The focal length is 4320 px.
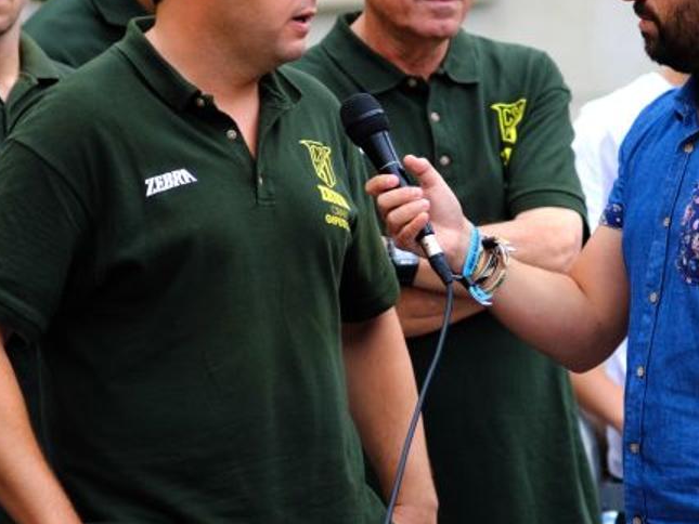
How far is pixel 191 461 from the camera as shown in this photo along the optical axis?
23.6ft

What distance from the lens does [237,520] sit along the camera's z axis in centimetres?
723

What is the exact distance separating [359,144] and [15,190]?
748 millimetres

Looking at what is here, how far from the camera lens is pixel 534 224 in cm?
931

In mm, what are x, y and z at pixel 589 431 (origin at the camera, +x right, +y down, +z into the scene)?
(649, 460, 11712)

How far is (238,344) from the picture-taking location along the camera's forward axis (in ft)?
23.7

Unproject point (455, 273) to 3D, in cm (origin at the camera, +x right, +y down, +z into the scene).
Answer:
(19, 2, 787)

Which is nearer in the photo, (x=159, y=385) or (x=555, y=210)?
(x=159, y=385)

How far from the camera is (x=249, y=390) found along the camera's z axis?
7240 millimetres

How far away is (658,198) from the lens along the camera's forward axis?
7.59 meters

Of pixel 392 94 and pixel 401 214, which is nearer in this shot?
pixel 401 214

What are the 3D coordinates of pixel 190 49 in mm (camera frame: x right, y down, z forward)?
(-278, -371, 7524)

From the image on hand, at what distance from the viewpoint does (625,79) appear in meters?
25.3

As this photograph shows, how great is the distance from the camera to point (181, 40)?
7532 mm

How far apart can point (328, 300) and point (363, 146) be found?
0.94ft

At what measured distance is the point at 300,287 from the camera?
740 cm

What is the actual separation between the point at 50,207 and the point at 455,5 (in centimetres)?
247

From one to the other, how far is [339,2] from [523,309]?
16.8 m

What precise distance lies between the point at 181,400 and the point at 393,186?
572 mm

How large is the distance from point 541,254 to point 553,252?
2.4 inches
